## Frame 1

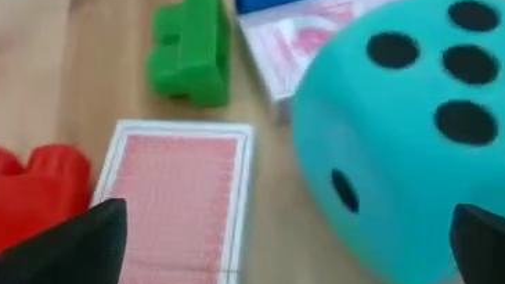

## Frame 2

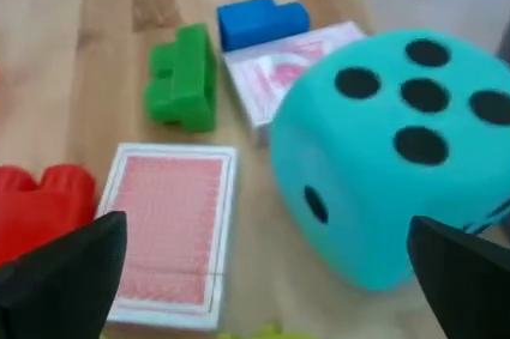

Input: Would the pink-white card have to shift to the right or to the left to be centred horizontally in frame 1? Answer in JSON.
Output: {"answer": "right"}
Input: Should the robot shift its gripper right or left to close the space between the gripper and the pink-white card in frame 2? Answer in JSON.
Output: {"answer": "left"}
